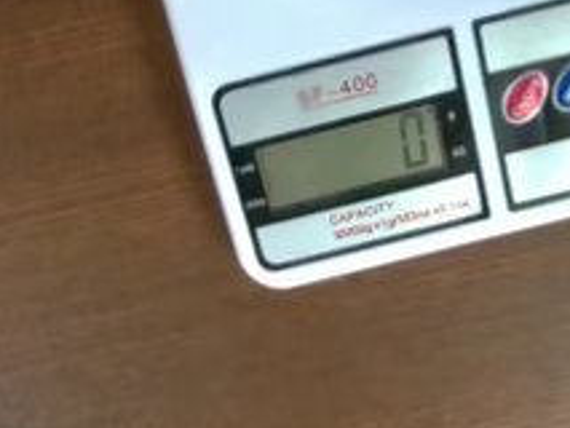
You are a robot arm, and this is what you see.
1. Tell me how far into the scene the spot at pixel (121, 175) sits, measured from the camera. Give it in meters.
0.268 m, roughly.
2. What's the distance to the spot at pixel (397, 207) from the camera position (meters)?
It's roughly 0.249 m from the lens.
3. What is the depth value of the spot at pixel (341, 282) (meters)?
It's roughly 0.270 m from the lens.
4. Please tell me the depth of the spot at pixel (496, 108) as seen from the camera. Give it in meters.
Estimated at 0.240 m.
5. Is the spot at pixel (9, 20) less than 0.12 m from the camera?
nope
